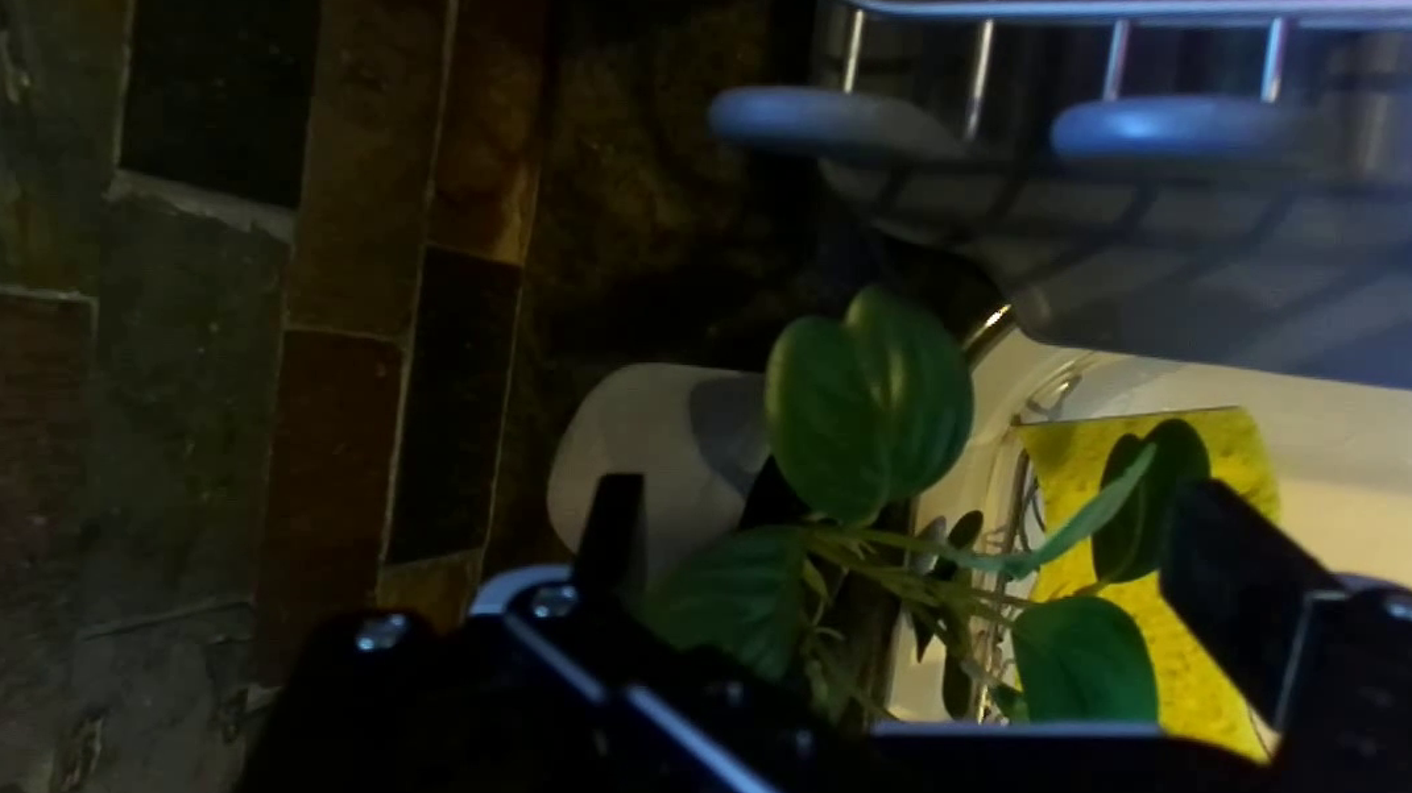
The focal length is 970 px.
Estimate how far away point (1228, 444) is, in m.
0.301
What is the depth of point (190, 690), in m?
0.236
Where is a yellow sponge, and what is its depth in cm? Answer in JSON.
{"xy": [1201, 706], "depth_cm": 30.4}
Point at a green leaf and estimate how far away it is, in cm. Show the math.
Position in the image: (1077, 643)
Endpoints: (1015, 658), (1148, 658)
Size in the image = 1148 - 1015 = 133 px
True size: about 3.0 cm
Depth = focal length * true size / size in the image = 970 * 3.0 / 133 = 21.9 cm
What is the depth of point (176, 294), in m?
0.217
